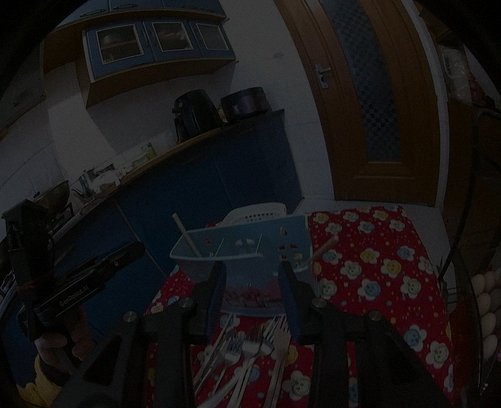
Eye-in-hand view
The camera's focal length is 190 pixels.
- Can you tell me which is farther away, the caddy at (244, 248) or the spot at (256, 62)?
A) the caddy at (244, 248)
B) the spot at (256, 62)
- B) the spot at (256, 62)
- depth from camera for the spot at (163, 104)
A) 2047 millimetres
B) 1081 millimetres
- B) 1081 millimetres
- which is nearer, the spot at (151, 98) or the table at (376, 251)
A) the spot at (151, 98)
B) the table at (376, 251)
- B) the table at (376, 251)
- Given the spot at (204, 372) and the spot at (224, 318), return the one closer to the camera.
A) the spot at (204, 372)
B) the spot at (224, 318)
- A) the spot at (204, 372)
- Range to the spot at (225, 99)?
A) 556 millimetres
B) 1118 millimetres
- B) 1118 millimetres
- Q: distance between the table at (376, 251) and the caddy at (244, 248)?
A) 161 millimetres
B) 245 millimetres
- B) 245 millimetres
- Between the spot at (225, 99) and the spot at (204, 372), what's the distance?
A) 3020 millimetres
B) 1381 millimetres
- B) 1381 millimetres
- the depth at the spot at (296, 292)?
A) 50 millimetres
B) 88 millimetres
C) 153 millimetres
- B) 88 millimetres
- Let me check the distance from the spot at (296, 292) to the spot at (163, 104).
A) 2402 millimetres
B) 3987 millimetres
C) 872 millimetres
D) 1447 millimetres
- D) 1447 millimetres
